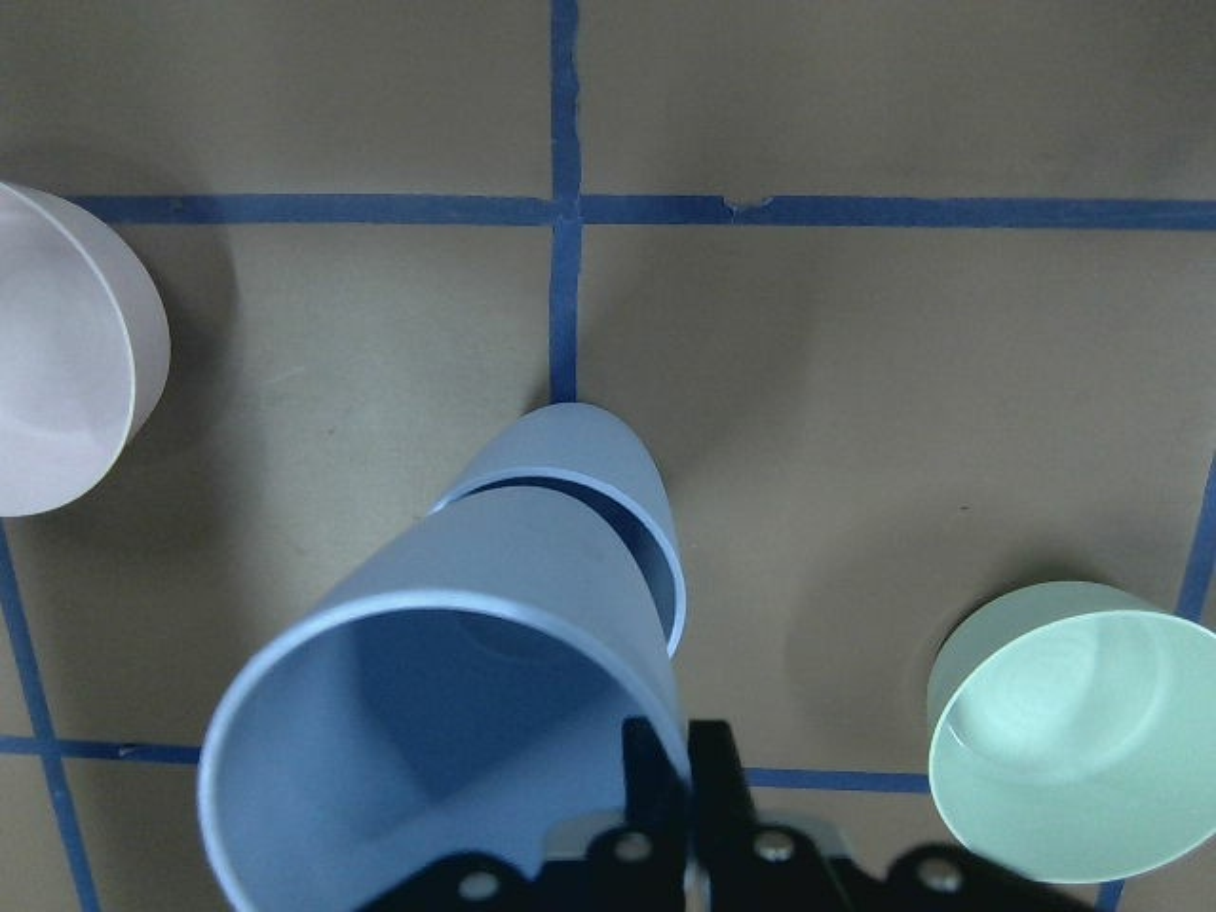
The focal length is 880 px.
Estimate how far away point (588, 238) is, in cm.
30.7
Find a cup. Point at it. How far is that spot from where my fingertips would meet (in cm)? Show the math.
Where the fingertips would meet: pixel (678, 780), depth ≈ 16.0 cm
Cup: pixel (82, 314), depth ≈ 32.4 cm
Forward = object depth - fingertip depth = 32.4 - 16.0 = 16.4 cm
Right of the fingertips ≈ -20.9 cm
Down from the fingertips ≈ -11.0 cm
Distance = √(forward² + right² + down²) = √(16.4² + (-20.9)² + (-11.0)²) = 28.8 cm
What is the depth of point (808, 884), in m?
0.11
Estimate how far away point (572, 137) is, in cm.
29.6
